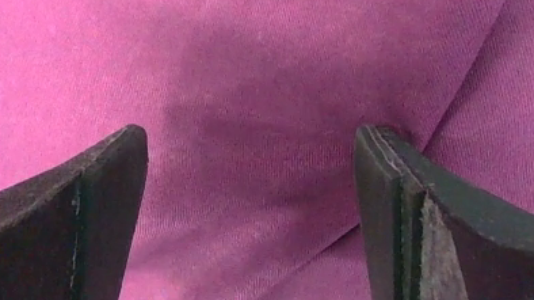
<question>what sideways move puts the gripper in line with the large purple cloth at pixel (31, 14)? [inches]</question>
<answer>Left: 2.8 inches</answer>
<question>Estimate how far from the lens the large purple cloth at pixel (31, 14) is. [inches]</question>
<answer>6.7 inches</answer>
